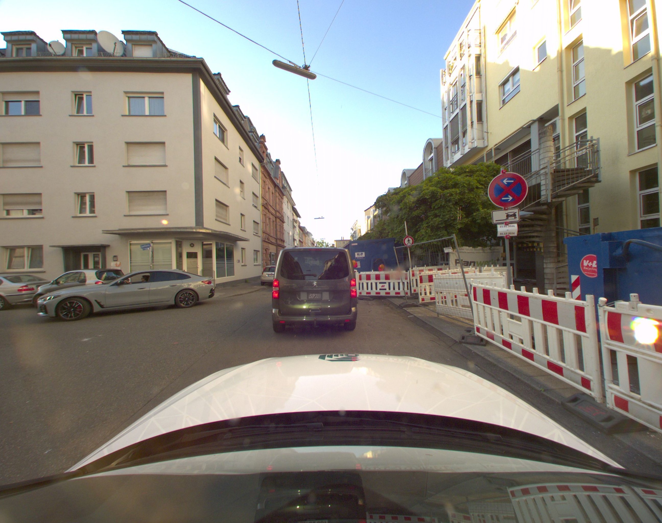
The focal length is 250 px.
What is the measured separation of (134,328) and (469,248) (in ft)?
36.7

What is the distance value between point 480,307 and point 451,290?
1.70m

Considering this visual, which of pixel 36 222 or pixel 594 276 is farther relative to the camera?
pixel 36 222

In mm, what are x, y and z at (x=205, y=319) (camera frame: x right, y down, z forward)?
(-3702, 1653, 7034)

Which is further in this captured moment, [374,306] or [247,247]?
[247,247]

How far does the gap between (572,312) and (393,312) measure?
17.2ft

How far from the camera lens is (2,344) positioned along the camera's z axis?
535 cm

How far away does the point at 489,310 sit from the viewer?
404cm

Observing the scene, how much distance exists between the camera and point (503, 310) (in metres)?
3.64

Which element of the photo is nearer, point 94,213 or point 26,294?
point 26,294

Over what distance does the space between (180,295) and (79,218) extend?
10.1 metres

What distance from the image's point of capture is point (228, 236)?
16.1 metres

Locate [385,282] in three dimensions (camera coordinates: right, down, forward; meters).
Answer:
(2.39, 1.05, 11.84)

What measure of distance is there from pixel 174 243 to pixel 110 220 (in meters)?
3.56

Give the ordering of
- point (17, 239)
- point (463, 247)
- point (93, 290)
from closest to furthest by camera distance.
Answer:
1. point (93, 290)
2. point (463, 247)
3. point (17, 239)

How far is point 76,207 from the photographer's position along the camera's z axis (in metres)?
13.6

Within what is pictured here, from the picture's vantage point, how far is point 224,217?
56.7ft

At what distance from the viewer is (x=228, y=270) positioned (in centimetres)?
1748

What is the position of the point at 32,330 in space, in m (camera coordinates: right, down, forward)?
(-7.94, 1.81, 6.49)

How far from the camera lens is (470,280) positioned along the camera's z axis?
4529mm

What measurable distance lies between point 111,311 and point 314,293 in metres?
7.19

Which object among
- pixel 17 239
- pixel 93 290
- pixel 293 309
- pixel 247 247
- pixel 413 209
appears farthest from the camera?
pixel 247 247

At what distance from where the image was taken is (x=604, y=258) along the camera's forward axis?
3.30 m
